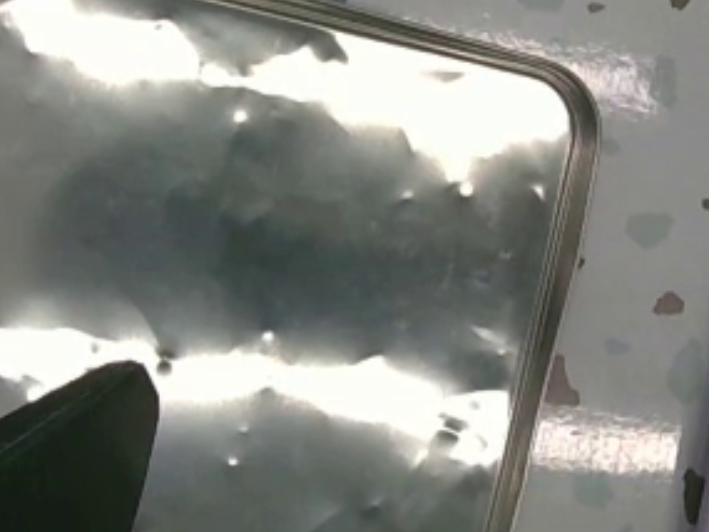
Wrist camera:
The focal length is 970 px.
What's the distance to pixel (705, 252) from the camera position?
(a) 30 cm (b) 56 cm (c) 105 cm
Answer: (a)
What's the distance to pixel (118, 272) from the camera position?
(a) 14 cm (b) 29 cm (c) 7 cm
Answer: (b)
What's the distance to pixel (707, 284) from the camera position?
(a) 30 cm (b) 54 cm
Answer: (a)
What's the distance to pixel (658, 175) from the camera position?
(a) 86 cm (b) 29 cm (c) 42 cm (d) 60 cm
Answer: (b)
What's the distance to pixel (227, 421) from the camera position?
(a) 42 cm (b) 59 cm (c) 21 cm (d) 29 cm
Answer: (d)
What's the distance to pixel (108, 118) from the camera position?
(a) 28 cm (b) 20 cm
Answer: (a)
